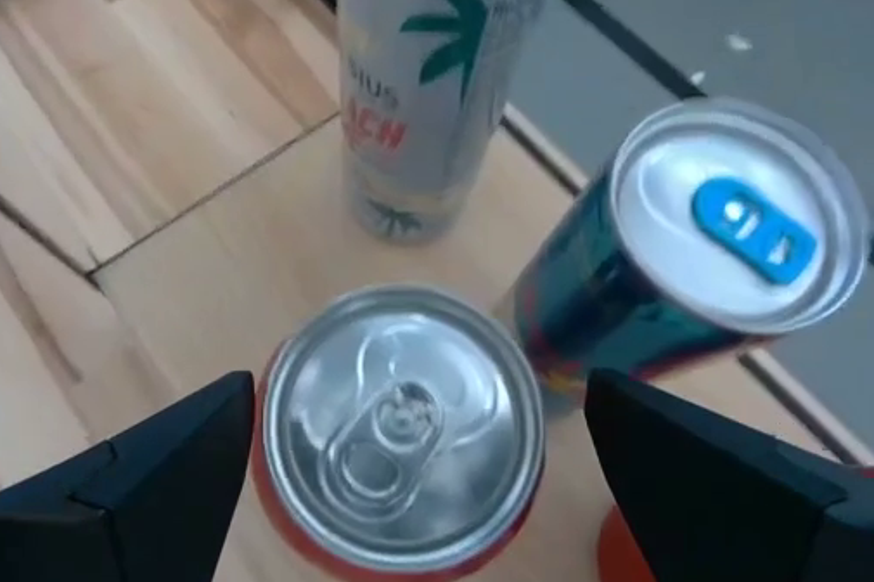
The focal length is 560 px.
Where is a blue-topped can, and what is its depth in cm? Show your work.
Pixel: (703, 253)
Edges: (637, 128), (712, 353)
Apparent span = sqrt((712 - 637)**2 + (353 - 128)**2) = 237 px
Actual span ~ 5.0 cm
Distance from the camera = focal length * actual span / apparent span = 560 * 5.0 / 237 = 11.8 cm
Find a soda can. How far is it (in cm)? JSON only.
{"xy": [400, 439], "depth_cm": 11.0}
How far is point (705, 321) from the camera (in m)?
0.108
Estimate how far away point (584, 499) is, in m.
0.220
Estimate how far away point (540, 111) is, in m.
1.334
